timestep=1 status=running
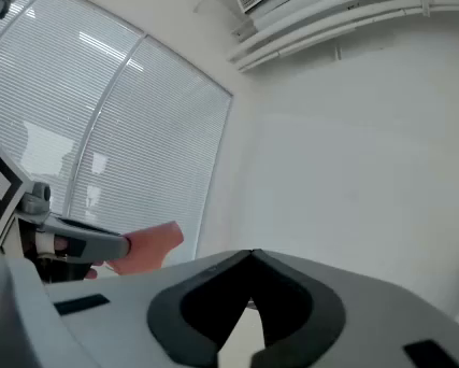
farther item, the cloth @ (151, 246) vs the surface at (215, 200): the surface at (215, 200)
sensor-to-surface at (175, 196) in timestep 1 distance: 1.38 meters
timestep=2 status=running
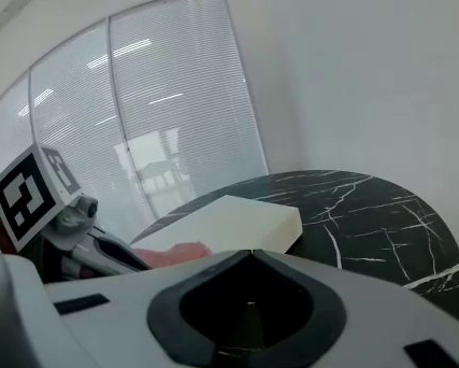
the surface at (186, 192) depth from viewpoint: 1.39 meters
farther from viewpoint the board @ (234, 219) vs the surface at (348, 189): the surface at (348, 189)
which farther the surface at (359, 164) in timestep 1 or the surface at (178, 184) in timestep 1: the surface at (178, 184) in timestep 1
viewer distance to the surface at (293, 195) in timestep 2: 0.47 meters
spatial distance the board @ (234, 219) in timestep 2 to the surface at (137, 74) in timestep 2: 1.46 meters
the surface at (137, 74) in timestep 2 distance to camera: 1.10 meters
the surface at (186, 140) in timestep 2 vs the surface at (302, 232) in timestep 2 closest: the surface at (302, 232) in timestep 2
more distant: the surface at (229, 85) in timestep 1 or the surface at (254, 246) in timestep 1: the surface at (229, 85) in timestep 1
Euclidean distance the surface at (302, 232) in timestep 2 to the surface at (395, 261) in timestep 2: 0.18 meters
